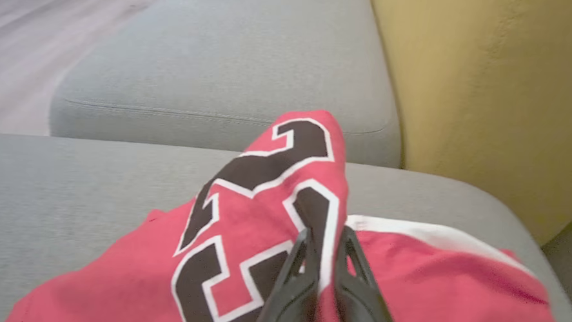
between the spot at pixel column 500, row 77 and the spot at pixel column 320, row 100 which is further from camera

The spot at pixel column 320, row 100

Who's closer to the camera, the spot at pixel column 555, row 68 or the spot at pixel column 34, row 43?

The spot at pixel column 555, row 68

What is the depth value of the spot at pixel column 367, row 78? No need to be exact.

Approximately 0.58 m

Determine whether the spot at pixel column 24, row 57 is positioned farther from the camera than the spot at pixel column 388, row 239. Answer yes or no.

Yes

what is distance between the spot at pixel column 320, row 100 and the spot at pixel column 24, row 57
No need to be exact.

Approximately 1.48 m

